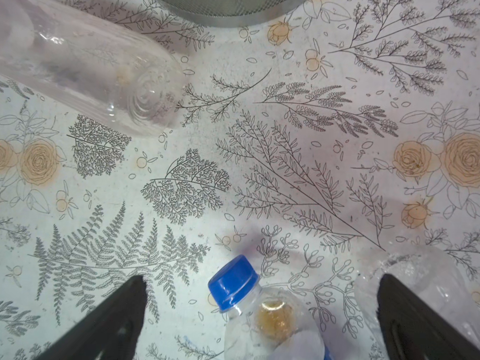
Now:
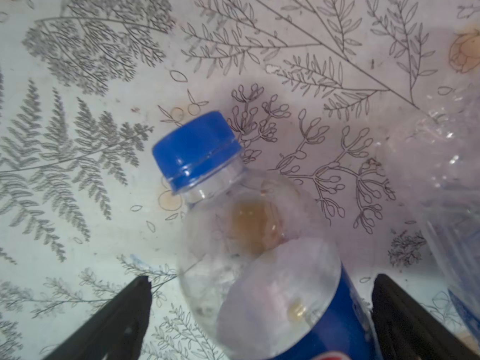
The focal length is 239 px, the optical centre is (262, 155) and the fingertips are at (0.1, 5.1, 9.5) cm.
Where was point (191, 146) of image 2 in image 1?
[234, 283]
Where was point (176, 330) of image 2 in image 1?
out of view
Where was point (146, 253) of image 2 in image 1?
[195, 336]
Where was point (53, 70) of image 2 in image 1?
[155, 207]
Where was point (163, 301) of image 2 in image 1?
out of view
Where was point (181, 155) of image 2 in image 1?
[227, 288]
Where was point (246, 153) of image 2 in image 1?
[268, 270]
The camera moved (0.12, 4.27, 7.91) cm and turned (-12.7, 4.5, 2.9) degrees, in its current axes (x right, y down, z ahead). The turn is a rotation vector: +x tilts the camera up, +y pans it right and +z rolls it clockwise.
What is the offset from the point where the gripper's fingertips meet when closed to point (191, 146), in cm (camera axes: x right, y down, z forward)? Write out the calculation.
Same point in image 1: (234, 283)
Lens distortion: small, but non-square pixels can throw off triangulation
Depth by eye ≈ 8.3 cm
Right of the camera = (x - centre x) * depth / focal length = (191 - 262) * 8.3 / 239 = -2.5 cm
Down from the camera = (y - centre y) * depth / focal length = (146 - 155) * 8.3 / 239 = -0.3 cm
From the fingertips = (right, down, depth) - fingertips = (-2.5, -0.3, 8.3) - (0.1, 5.1, 9.5) = (-2.6, -5.4, -1.2) cm
Between the fingers? no
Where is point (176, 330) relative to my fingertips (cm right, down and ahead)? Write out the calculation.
Same point in image 1: out of view, so can't triangulate
Depth by eye ≈ 14.2 cm
Right of the camera ≈ -5.1 cm
Down from the camera ≈ 9.7 cm
From the fingertips = (right, down, depth) - fingertips = (-5.1, 9.7, 14.2) - (0.1, 5.1, 9.5) = (-5.2, 4.6, 4.7) cm
Between the fingers? no
